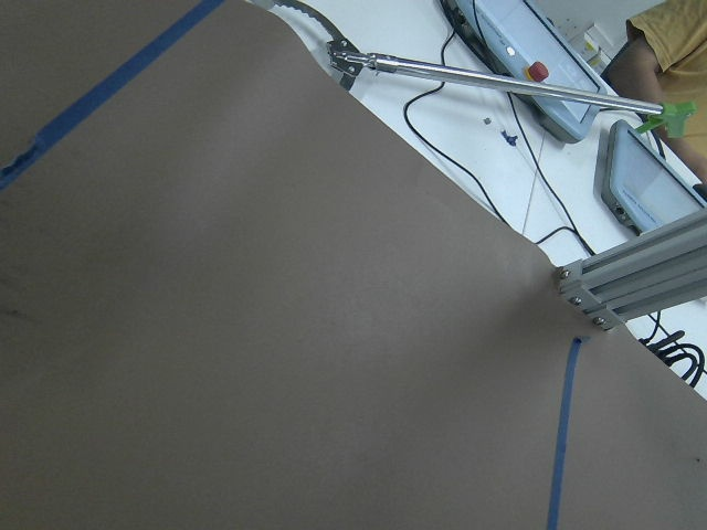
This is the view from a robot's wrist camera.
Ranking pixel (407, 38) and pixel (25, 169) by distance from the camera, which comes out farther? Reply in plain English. Checking pixel (407, 38) against pixel (25, 169), the farther from the camera turns out to be pixel (407, 38).
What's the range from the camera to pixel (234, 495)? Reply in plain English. In this image, the depth of pixel (234, 495) is roughly 25.4 cm.
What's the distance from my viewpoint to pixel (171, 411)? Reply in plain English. The distance between the lens and pixel (171, 411) is 25.4 cm.
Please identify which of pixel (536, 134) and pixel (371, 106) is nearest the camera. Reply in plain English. Of pixel (536, 134) and pixel (371, 106), nearest the camera position is pixel (371, 106).
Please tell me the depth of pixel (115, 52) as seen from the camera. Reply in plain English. From the lens, pixel (115, 52) is about 31.3 cm away.
